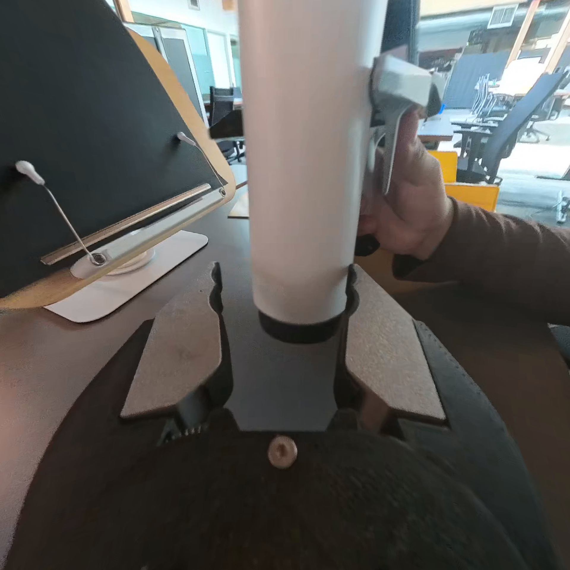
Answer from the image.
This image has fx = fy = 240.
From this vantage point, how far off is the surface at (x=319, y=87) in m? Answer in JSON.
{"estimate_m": 0.10}

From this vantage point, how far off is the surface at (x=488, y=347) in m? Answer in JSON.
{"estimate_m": 0.23}

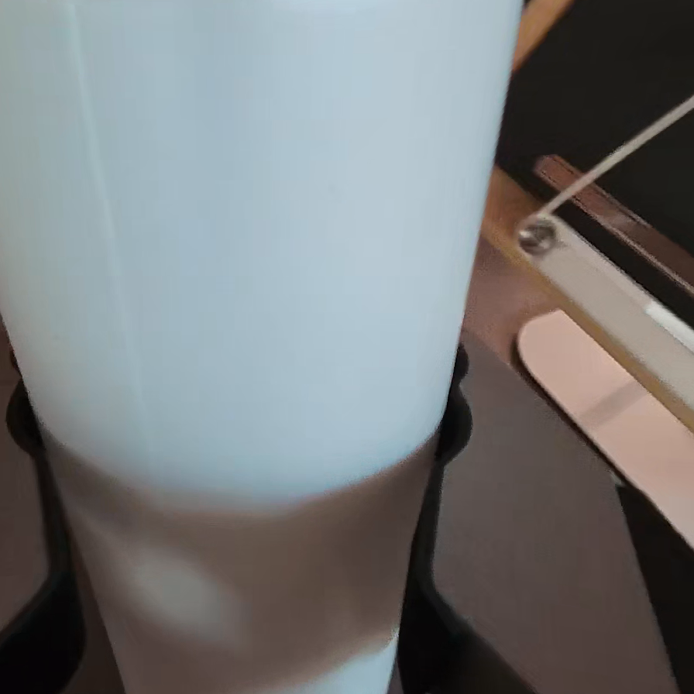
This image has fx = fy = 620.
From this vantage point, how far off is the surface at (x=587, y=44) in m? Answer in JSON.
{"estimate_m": 0.24}

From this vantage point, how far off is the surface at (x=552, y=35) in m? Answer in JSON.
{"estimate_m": 0.25}

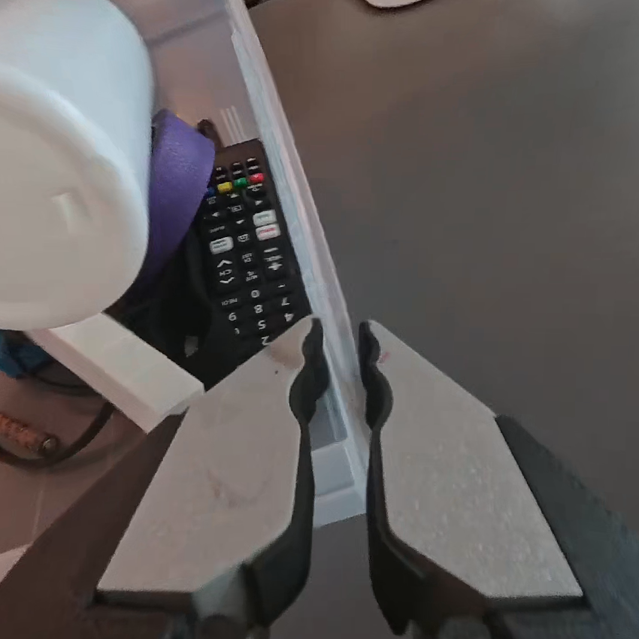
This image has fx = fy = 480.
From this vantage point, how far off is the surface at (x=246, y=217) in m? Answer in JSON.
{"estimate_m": 0.25}

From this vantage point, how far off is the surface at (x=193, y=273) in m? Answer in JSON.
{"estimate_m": 0.22}

